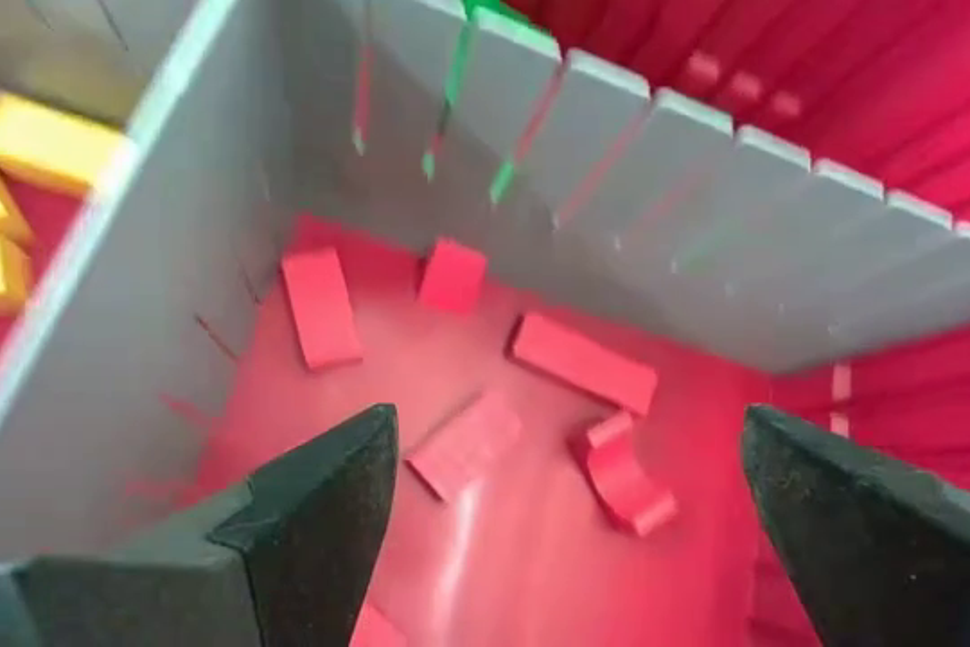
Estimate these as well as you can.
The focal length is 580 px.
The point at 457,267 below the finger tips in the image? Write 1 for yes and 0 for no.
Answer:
0.
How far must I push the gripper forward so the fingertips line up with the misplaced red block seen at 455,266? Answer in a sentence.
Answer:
Counting only the direction the gripper points, the misplaced red block seen at 455,266 is ahead of the jaw tips by 228 millimeters.
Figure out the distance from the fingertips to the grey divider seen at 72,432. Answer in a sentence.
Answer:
Measured from the fingertips, the grey divider seen at 72,432 is 134 millimeters away.
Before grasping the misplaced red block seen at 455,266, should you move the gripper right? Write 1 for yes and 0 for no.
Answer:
0
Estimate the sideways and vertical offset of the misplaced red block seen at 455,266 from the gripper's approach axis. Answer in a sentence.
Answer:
To center the misplaced red block seen at 455,266 on the tool axis, the gripper moves 47 millimeters to the left and 25 millimeters down.
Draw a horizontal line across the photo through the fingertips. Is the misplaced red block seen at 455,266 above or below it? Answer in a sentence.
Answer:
The misplaced red block seen at 455,266 appears above the fingertips in the photo.
